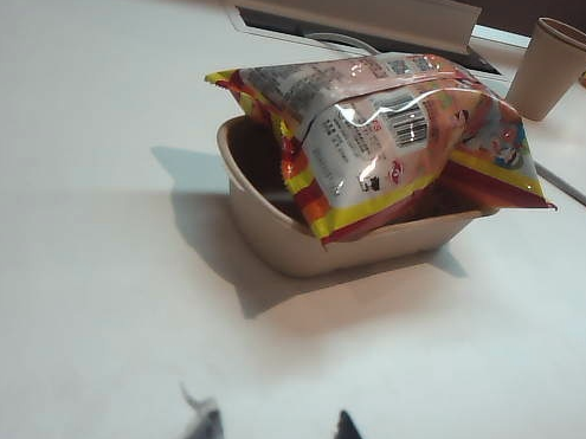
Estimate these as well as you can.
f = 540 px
1. The surface at (341, 53) and the surface at (95, 126): which is further from the camera? Return JSON.
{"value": "surface at (341, 53)"}
2. Checking: how far is the bag located at (391, 137) from my camera right now in cm? Return JSON.
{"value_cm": 25.9}
3. Now find how far the surface at (409, 247) is from the bag located at (391, 137). Give it in cm. Return JSON.
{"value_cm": 9.6}
4. Which sits closer to the camera, the surface at (409, 247) or the surface at (320, 143), in this frame? Return JSON.
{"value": "surface at (320, 143)"}
5. What's the depth to the box located at (290, 244) in cm? Return JSON.
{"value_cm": 27.2}
